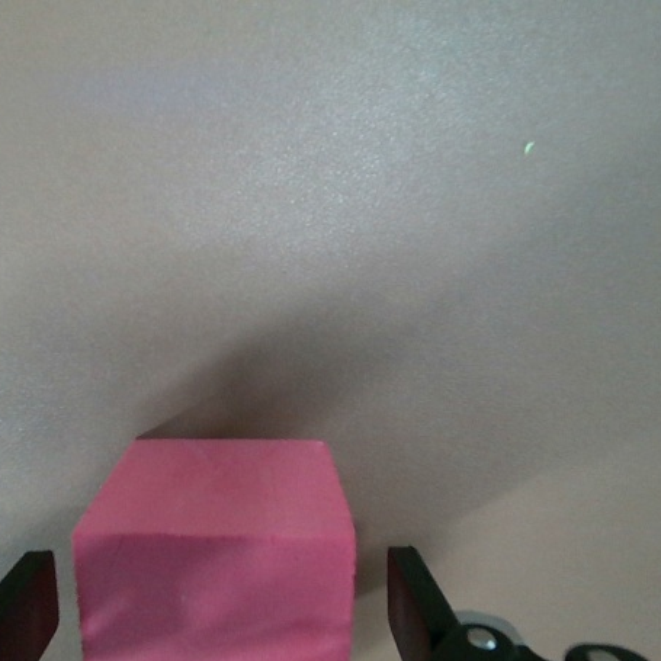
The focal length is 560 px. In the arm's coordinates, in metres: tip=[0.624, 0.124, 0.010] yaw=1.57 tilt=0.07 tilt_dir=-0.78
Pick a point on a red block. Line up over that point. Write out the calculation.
Red block: pixel (212, 560)
Going straight down, the gripper lands at: (223, 555)
Gap right in the image ≈ 0.003 m
Gap up in the image ≈ 0.023 m
Image right, in the arm's axes = (cos(yaw), sin(yaw)) = (cos(1.57), sin(1.57)) = (0.001, 1.000)
Image up, in the arm's axes = (-sin(yaw), cos(yaw)) = (-1.000, 0.001)
Move = gap right · image right + gap up · image up = 0.003 · (0.001, 1.000) + 0.023 · (-1.000, 0.001) = (-0.023, 0.003) m
Goal = tip + move = (0.624, 0.124) + (-0.023, 0.003) = (0.601, 0.127) m
Distance to move = √((-0.023)² + 0.003²) = 0.023 m
Lined up before the move (within 0.02 m)? 0.023 ≥ 0.02, so no
